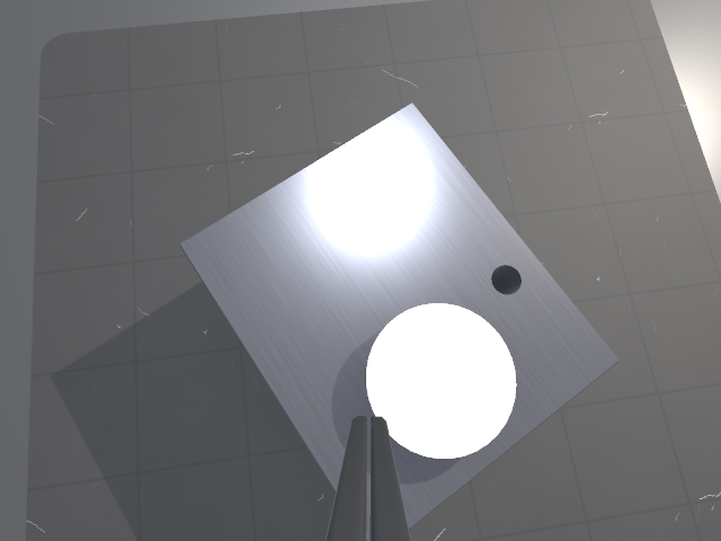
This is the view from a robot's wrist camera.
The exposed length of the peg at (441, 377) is 0.9cm.
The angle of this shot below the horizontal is 76°.
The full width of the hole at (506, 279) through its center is 1.0cm.
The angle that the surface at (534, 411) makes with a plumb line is 90°.
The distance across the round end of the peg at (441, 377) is 4.4cm.
